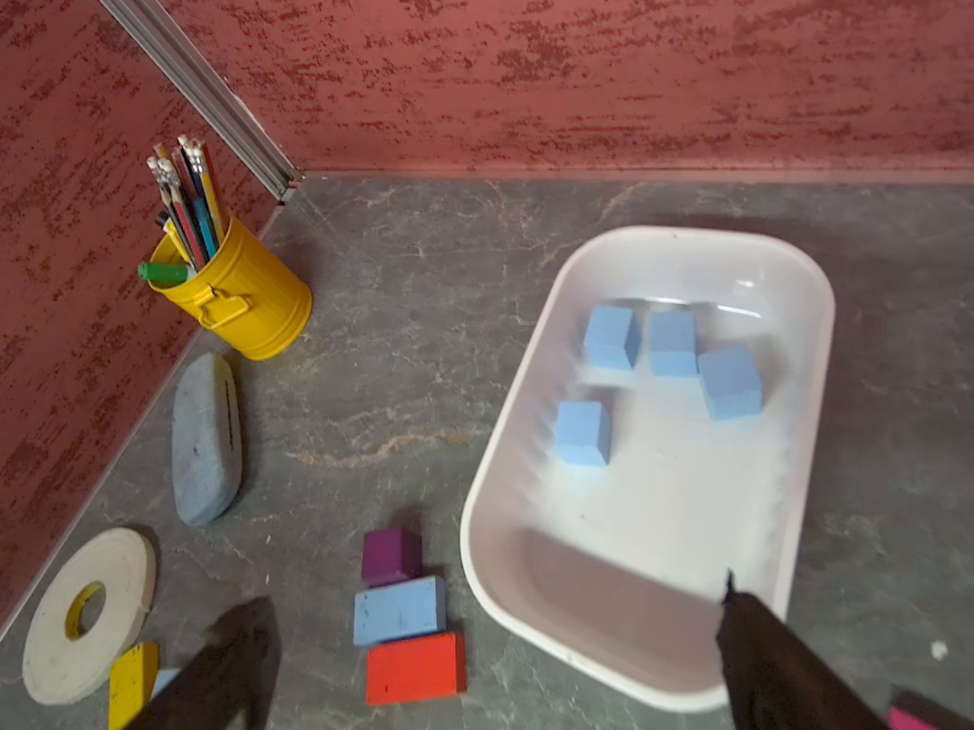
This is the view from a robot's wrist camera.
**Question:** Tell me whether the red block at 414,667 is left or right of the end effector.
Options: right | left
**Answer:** left

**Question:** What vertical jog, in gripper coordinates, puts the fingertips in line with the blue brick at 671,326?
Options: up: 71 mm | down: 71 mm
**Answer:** down: 71 mm

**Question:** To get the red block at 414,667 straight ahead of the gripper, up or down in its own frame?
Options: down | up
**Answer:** down

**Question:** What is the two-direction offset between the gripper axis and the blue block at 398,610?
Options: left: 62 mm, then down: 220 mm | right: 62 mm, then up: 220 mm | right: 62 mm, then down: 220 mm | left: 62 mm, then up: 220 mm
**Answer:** left: 62 mm, then down: 220 mm

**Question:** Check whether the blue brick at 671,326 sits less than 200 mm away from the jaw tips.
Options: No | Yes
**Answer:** No

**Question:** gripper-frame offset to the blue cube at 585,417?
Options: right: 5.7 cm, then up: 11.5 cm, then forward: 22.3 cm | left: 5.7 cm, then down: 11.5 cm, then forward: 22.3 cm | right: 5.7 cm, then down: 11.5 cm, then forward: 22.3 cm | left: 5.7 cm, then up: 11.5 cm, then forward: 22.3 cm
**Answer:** right: 5.7 cm, then down: 11.5 cm, then forward: 22.3 cm

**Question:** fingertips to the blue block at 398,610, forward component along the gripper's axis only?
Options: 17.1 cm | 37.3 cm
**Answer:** 17.1 cm

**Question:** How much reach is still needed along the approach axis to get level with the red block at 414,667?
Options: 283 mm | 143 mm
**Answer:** 143 mm

